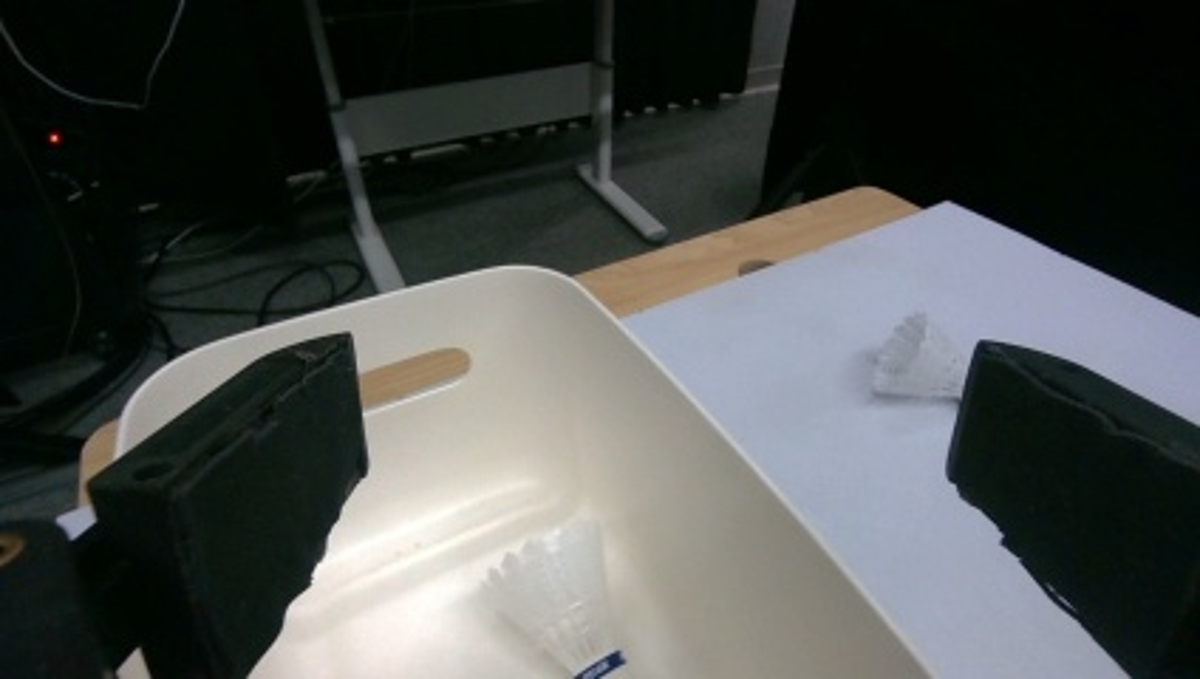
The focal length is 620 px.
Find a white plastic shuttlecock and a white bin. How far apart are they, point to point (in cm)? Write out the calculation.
White plastic shuttlecock: at (547, 584), depth: about 31.1 cm
White bin: at (564, 434), depth: about 34.1 cm
Difference across the image: about 7.2 cm
Depth difference = 34.1 - 31.1 = 3.0 cm
Straight-line distance = sqrt(difference across the image^2 + depth difference^2) = sqrt(7.2^2 + 3.0^2) = 7.8 cm
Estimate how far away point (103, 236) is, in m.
1.376
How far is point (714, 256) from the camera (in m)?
0.611
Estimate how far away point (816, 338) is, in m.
0.484
